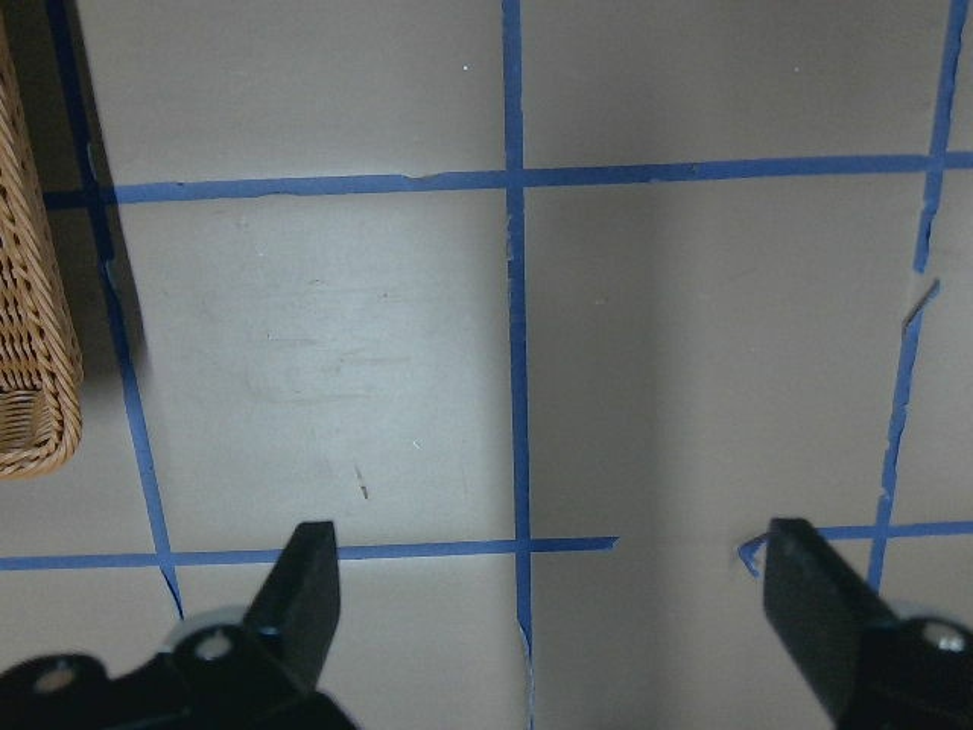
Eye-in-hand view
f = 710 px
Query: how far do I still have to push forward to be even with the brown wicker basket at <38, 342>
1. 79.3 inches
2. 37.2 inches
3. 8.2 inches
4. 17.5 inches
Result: 3.
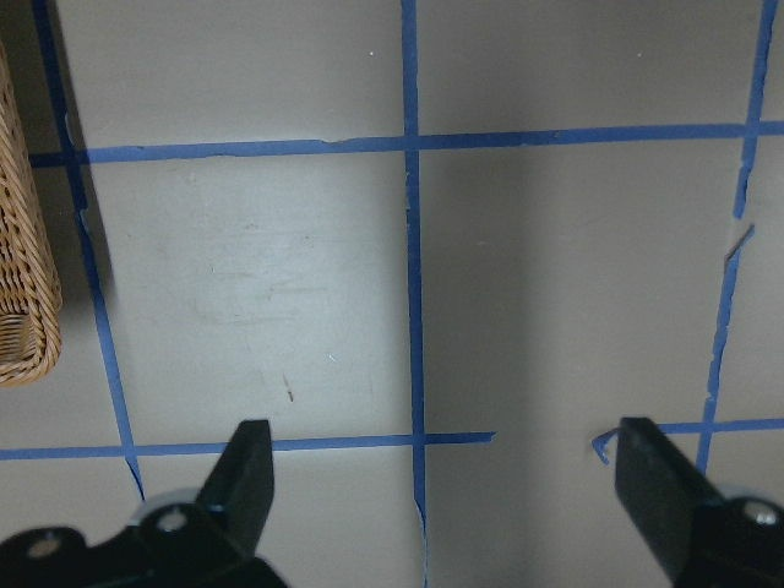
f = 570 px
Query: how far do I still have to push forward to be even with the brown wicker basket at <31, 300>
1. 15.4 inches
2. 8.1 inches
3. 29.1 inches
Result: 2.
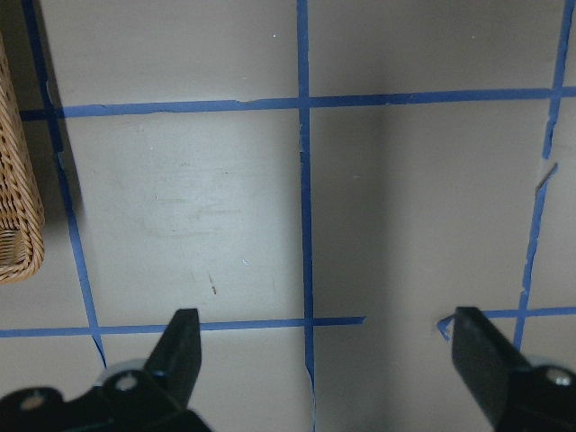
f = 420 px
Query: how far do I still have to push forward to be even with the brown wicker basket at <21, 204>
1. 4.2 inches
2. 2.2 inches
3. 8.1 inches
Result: 3.
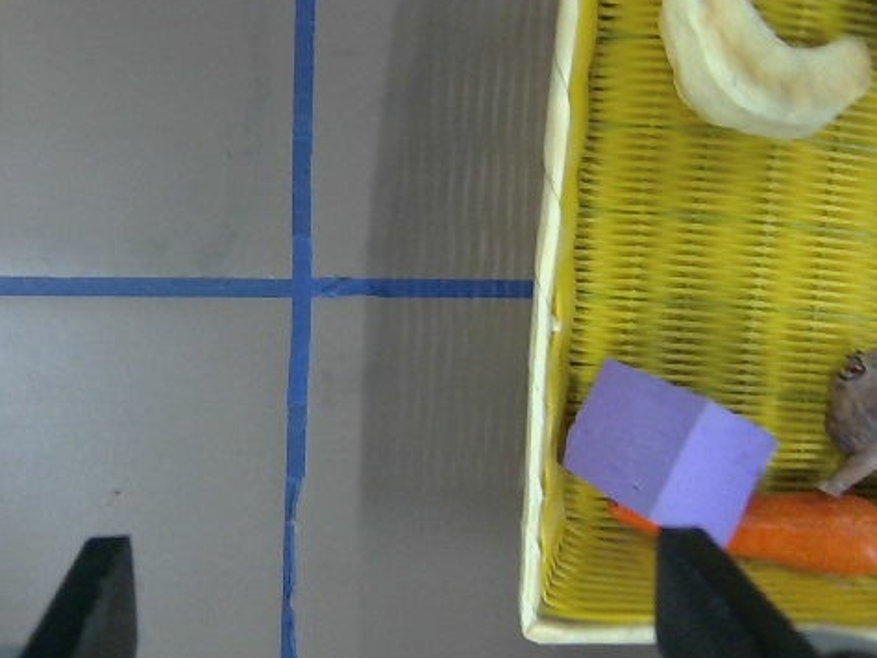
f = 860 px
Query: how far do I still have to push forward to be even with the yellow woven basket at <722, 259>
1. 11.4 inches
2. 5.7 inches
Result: 1.
